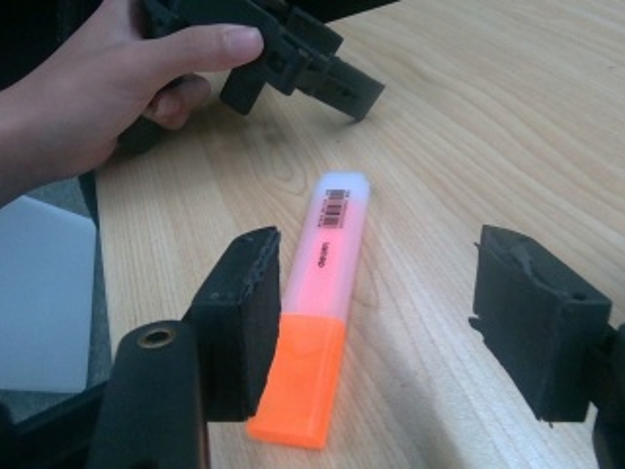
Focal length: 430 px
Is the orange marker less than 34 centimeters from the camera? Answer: yes
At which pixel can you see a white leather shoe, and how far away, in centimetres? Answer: no white leather shoe in view
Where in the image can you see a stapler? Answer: no stapler in view
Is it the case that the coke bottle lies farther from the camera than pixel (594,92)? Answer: can't see any coke bottle
